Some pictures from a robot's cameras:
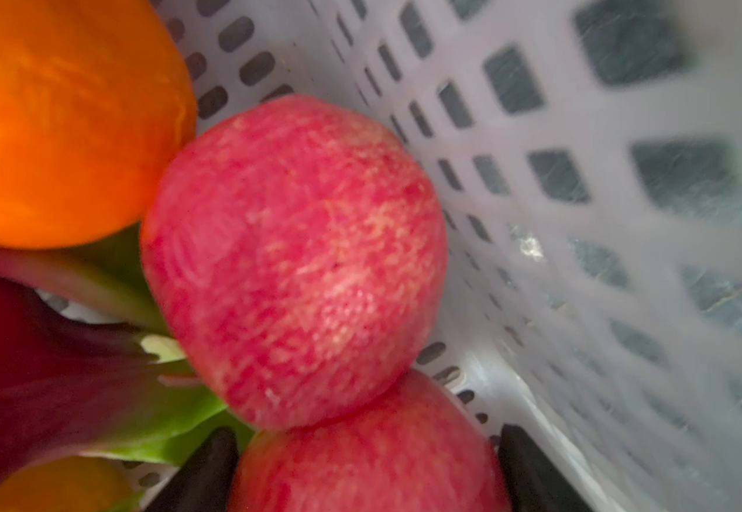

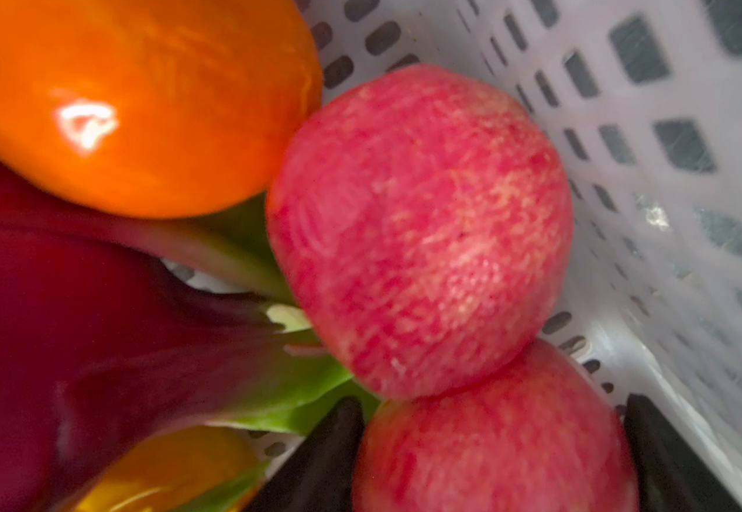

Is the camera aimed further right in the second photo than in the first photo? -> no
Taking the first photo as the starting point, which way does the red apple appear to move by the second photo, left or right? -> right
